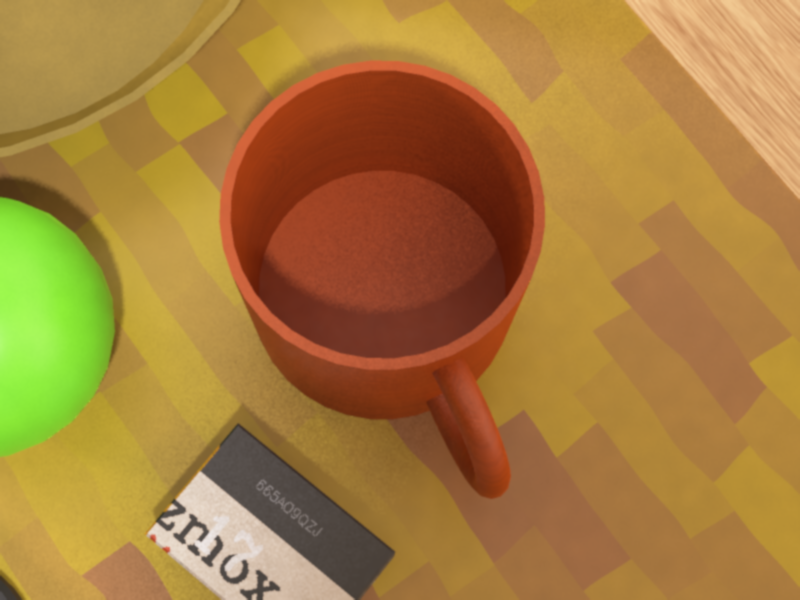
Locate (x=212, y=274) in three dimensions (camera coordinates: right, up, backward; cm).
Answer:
(-6.3, 0.9, -40.8)

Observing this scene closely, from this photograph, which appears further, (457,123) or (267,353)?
(267,353)

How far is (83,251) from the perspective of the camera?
1.187 ft

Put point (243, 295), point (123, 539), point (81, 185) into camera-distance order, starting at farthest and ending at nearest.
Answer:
point (81, 185) > point (123, 539) > point (243, 295)

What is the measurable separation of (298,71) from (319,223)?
2.31 inches

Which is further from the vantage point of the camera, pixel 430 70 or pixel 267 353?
pixel 267 353

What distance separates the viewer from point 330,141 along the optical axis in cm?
37.9

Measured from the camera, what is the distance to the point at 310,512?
359 millimetres

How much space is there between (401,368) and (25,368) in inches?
4.18

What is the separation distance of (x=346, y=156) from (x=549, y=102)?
0.08m

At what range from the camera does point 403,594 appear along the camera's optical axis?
0.38 meters

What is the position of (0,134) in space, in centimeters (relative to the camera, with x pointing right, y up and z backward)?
(-13.7, 5.7, -41.4)

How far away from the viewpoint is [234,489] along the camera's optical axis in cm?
36.1

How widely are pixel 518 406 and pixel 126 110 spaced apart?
0.17m

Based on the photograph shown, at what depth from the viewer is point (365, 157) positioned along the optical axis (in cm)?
40.1

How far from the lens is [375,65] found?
1.109 ft

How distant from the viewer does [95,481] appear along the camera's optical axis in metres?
0.39
